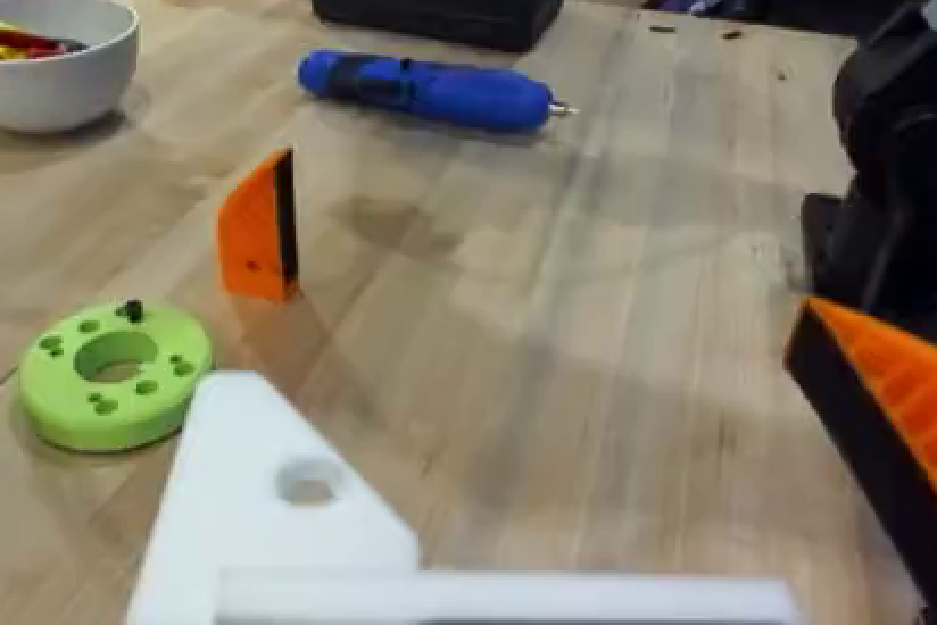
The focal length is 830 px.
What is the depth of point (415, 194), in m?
0.57
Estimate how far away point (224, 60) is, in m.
0.76
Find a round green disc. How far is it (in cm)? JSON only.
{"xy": [112, 369], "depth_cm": 40.9}
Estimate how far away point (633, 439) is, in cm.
38.9
